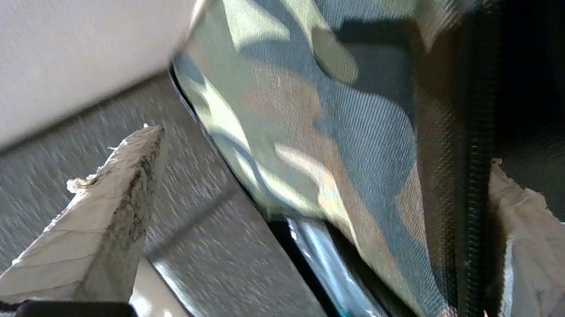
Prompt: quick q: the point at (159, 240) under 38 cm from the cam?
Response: no

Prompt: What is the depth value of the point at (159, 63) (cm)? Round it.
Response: The camera is 60 cm from the point at (159, 63).

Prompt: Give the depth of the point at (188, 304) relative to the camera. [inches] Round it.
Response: It's about 24 in away.

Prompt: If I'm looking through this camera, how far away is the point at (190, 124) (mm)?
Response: The depth is 626 mm.

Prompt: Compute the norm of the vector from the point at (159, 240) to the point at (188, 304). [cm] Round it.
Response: My estimate is 13 cm.

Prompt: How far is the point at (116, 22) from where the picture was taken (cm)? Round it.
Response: 39 cm, roughly.

